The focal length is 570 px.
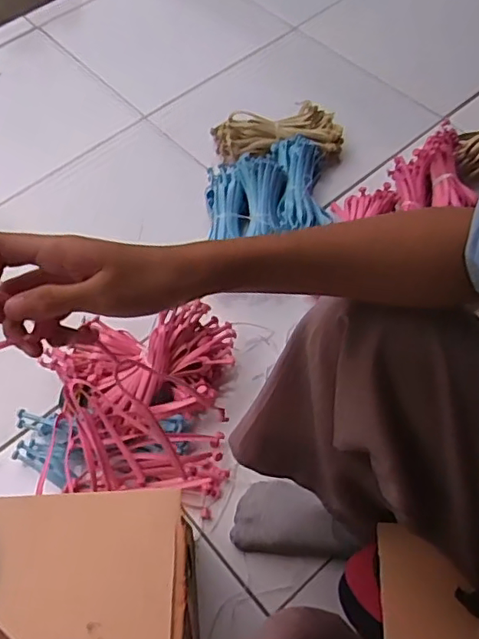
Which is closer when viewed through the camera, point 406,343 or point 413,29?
point 406,343

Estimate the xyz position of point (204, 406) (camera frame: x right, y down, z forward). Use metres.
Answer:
(-0.046, 0.116, 0.758)

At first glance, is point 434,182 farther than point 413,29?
No

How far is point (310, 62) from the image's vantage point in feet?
3.597

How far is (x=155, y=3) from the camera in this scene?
1.400 m

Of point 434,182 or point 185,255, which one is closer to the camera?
point 185,255

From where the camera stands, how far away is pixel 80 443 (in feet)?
2.399

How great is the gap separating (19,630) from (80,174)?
2.845 feet

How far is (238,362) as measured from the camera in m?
0.822

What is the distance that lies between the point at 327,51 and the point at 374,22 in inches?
5.60

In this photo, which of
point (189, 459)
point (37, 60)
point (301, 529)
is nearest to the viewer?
point (301, 529)

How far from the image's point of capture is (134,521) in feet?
1.576

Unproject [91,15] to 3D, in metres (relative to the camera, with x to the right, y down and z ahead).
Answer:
(-0.350, -0.719, 1.386)

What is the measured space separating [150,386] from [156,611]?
33.6 centimetres

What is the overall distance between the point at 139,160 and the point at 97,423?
584mm

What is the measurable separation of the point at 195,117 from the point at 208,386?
1.848 feet

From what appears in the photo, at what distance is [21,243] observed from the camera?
0.318 m

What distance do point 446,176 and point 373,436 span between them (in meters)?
0.567

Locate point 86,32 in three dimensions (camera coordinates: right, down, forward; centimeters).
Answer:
(-37.7, -70.5, 143.8)

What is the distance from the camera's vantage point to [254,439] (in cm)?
57.9

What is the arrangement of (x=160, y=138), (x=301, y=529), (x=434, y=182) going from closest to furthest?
(x=301, y=529), (x=434, y=182), (x=160, y=138)

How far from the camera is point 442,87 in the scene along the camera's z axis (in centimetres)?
119.8

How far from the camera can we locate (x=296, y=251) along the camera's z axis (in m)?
0.358
